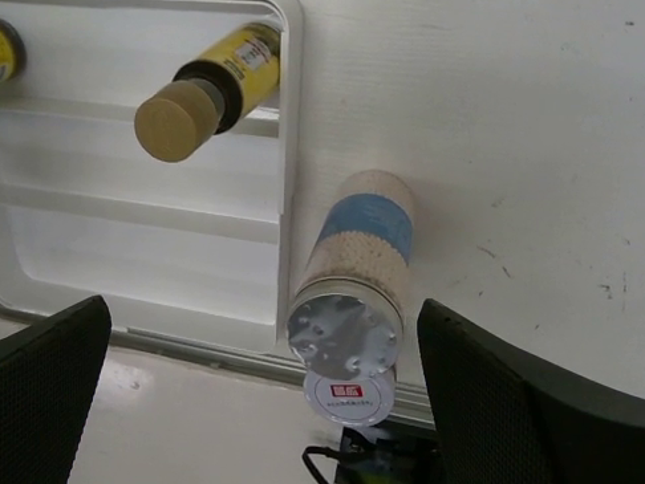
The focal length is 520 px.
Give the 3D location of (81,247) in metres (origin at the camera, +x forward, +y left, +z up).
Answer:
(0.446, 0.214, -0.005)

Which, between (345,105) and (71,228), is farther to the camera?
(71,228)

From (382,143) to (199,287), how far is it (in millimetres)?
201

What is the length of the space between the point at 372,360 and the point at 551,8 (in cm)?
22.0

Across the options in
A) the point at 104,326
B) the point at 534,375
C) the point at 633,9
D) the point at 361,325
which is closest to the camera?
the point at 534,375

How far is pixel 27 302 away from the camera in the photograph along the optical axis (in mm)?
453

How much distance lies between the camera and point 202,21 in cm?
33.2

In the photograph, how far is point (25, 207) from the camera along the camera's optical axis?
0.425 m

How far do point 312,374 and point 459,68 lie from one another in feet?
0.707

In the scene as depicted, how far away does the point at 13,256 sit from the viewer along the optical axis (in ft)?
1.510

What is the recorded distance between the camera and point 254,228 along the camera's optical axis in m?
0.403

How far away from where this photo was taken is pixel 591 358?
0.410 metres

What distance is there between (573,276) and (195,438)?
0.402m

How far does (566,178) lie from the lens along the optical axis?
0.346 m

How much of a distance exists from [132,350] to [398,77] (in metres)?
0.361

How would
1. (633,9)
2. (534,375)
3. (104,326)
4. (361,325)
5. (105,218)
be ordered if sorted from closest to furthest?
(534,375), (104,326), (361,325), (633,9), (105,218)

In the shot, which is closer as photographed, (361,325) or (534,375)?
(534,375)

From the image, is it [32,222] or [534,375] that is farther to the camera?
[32,222]

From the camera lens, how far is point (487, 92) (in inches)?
12.96

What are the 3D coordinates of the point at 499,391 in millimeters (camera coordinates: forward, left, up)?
(94, -31, -27)

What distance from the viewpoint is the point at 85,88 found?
1.211 ft

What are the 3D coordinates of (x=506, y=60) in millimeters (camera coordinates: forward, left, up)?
(318, -109, 108)
